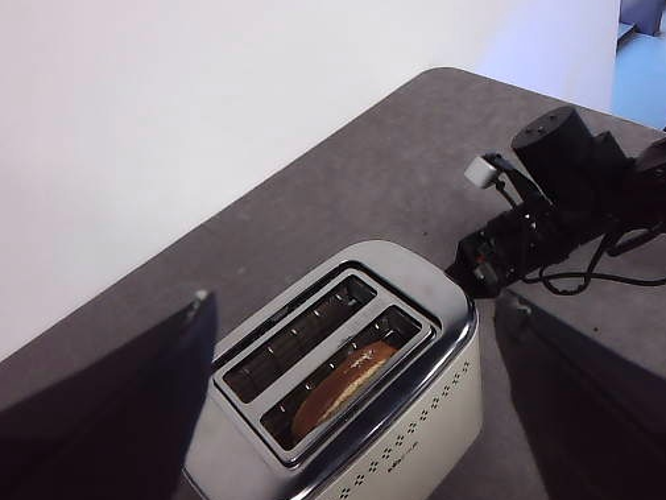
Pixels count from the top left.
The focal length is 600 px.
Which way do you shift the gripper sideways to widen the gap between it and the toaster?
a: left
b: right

a

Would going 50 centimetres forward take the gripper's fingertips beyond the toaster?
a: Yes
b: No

a

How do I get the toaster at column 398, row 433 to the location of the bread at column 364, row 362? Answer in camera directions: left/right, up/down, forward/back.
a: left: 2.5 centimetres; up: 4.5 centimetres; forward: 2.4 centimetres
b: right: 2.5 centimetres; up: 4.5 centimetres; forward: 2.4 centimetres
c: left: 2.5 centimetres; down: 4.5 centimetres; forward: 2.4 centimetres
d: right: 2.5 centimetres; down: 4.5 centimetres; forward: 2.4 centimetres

a

